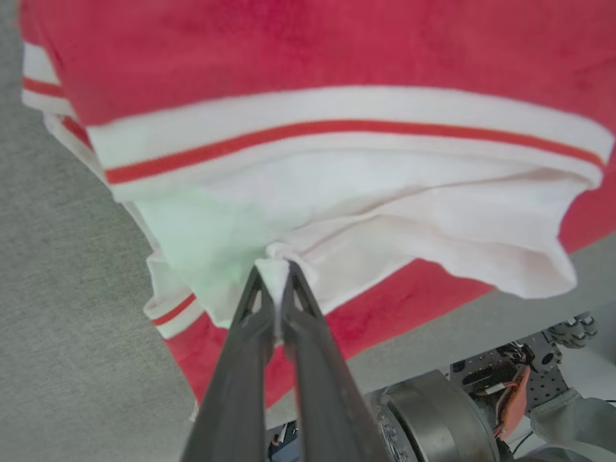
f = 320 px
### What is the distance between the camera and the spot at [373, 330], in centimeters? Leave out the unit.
16

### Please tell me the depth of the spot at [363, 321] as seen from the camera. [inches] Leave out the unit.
6

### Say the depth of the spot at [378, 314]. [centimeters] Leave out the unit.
16

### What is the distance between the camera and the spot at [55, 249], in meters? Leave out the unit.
0.11

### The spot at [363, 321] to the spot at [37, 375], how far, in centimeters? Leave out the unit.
16

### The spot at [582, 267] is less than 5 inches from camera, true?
No

